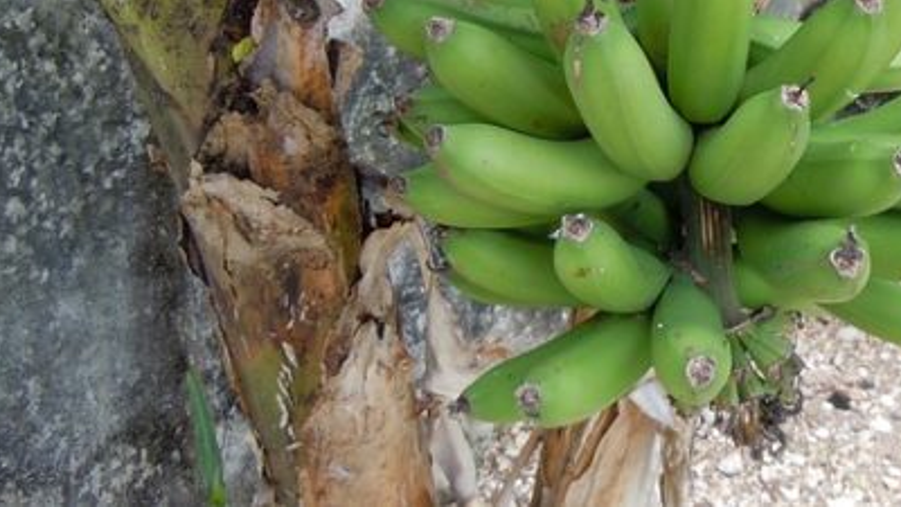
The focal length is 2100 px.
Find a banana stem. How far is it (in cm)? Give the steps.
Pixel: (710, 251)
Edge pixels: (685, 183), (733, 325)
Apparent size = √((733 − 685)² + (325 − 183)²) = 150 px
Actual size ≈ 9.8 cm
Depth = focal length × actual size / apparent size = 2100 × 9.8 / 150 = 137.2 cm
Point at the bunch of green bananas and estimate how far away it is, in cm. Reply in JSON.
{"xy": [667, 129], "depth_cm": 132.0}
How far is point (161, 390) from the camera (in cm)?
218.7
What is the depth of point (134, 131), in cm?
205.2
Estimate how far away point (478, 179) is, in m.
1.28
